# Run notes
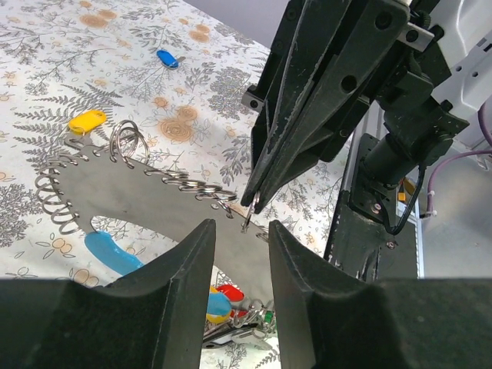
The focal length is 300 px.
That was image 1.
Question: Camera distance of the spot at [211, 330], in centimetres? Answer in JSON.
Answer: {"value_cm": 23.9}

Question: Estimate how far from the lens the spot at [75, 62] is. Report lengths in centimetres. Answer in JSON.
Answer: {"value_cm": 40.3}

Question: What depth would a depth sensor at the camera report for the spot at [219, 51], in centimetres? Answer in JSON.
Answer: {"value_cm": 56.2}

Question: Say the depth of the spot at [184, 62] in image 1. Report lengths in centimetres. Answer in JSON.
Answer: {"value_cm": 49.5}

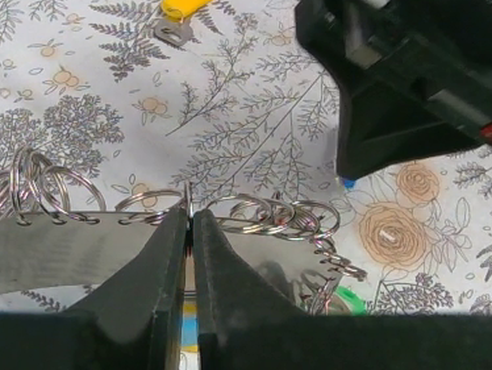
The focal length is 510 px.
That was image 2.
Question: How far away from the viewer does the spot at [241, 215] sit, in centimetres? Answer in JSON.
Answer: {"value_cm": 29.0}

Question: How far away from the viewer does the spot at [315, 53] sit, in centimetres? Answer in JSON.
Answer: {"value_cm": 19.0}

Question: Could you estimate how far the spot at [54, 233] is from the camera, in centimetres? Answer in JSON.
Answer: {"value_cm": 15.7}

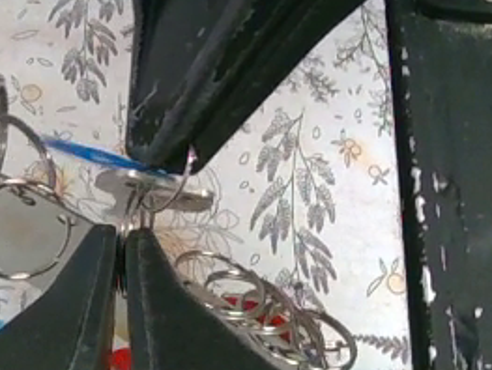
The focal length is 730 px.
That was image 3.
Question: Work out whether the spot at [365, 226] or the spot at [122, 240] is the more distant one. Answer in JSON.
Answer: {"value": "spot at [365, 226]"}

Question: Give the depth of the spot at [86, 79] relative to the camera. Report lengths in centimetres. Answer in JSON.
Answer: {"value_cm": 32.9}

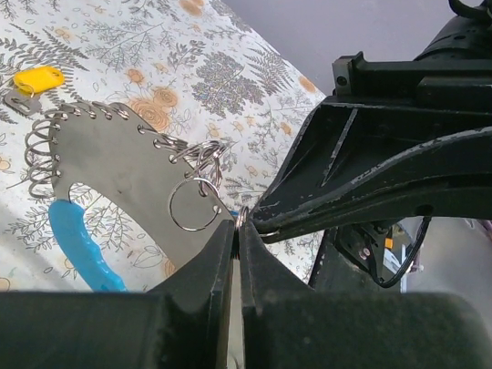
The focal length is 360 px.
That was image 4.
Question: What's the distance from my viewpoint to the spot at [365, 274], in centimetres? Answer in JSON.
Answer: {"value_cm": 41.4}

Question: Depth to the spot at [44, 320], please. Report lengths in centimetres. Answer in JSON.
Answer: {"value_cm": 3.3}

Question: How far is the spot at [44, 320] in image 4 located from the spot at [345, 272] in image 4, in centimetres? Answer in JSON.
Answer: {"value_cm": 39.6}

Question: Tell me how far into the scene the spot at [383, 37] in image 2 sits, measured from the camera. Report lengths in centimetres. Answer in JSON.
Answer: {"value_cm": 16.3}

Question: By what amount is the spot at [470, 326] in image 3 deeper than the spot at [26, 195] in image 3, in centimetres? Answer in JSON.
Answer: {"value_cm": 15.2}

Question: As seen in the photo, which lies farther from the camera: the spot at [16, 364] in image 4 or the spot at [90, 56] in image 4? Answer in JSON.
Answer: {"value": "spot at [90, 56] in image 4"}

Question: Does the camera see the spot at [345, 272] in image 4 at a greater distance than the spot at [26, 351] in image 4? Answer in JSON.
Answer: {"value": true}

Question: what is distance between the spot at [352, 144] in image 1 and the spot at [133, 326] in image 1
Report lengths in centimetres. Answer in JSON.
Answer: {"value_cm": 51.7}

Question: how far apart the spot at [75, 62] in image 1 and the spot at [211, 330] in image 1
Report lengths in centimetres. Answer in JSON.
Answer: {"value_cm": 38.9}

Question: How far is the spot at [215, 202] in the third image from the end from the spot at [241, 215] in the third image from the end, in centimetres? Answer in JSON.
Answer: {"value_cm": 1.7}

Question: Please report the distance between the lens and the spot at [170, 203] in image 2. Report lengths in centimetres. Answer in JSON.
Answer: {"value_cm": 28.9}

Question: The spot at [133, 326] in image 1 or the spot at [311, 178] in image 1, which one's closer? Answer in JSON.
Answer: {"value": "spot at [133, 326] in image 1"}

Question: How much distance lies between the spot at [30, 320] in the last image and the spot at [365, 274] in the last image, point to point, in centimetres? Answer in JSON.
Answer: {"value_cm": 42.4}

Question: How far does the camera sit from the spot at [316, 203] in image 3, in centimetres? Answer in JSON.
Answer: {"value_cm": 31.9}

